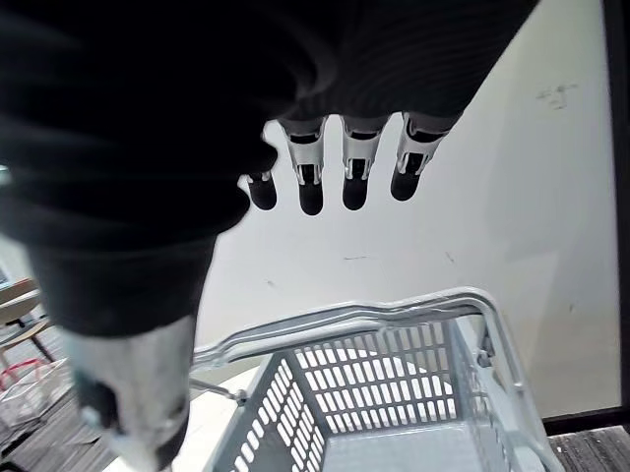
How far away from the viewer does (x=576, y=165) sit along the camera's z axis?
500mm

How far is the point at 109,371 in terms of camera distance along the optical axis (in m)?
0.070

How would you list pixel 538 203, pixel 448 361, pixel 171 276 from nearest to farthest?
pixel 171 276 → pixel 448 361 → pixel 538 203

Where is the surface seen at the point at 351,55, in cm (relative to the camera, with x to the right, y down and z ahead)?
(0.9, -4.0, 6.1)

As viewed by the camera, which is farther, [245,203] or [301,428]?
[301,428]

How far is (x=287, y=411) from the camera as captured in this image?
43.0cm

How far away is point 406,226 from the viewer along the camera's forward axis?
57.4cm

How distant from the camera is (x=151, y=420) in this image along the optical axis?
8.2 cm

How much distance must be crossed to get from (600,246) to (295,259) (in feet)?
1.862

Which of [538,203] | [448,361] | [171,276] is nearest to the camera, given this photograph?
[171,276]

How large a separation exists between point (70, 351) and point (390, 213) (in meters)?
0.554

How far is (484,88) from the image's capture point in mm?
485

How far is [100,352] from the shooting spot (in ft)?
0.221

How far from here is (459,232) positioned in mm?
566

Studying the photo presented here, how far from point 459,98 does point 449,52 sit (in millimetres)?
20

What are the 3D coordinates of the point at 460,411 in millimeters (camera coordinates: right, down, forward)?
(224, 240, 434)

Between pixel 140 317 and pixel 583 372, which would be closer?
pixel 140 317

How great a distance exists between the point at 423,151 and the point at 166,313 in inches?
5.52

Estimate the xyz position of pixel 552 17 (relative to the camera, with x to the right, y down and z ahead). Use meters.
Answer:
(0.370, -0.348, 0.435)

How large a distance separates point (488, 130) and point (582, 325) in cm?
44.2

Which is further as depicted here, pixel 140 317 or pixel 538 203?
pixel 538 203

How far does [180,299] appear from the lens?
68mm

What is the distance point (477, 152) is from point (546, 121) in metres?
0.111
